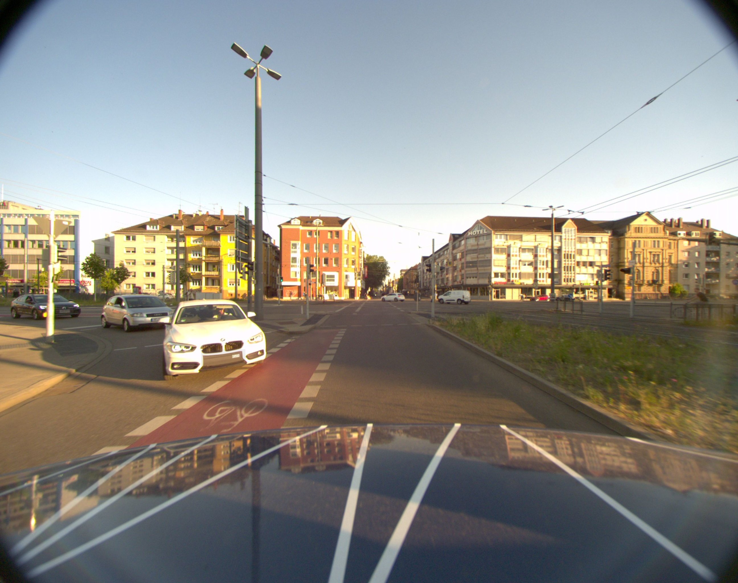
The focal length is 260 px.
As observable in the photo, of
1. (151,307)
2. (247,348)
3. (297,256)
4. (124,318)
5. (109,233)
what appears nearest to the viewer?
(247,348)

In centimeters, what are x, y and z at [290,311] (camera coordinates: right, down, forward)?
(-647, 140, 2101)

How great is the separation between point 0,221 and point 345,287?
254 feet

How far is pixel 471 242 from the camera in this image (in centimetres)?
6523

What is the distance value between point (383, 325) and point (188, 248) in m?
64.9

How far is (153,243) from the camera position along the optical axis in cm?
5915

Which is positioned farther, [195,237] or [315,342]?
[195,237]

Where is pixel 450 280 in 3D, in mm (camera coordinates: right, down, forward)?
(24263, -4220, 78431)

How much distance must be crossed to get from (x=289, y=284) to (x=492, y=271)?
152 feet

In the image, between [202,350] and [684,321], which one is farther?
[684,321]

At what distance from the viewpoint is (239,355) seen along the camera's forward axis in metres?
4.89

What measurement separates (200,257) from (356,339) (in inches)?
2546

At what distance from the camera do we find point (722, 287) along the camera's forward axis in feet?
219

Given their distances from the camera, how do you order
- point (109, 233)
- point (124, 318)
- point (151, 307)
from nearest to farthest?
point (124, 318) → point (151, 307) → point (109, 233)

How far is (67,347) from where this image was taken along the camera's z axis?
334 inches

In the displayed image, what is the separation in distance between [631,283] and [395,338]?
84.2m

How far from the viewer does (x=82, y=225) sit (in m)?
58.5

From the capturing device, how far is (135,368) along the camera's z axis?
611 centimetres

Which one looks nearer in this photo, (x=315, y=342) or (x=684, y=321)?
(x=315, y=342)

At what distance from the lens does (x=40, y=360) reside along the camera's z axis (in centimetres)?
690

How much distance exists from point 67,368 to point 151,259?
69.1 m

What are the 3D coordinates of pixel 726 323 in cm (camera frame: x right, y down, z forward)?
(1654, 137, 1205)

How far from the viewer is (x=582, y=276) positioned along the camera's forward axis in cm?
6269
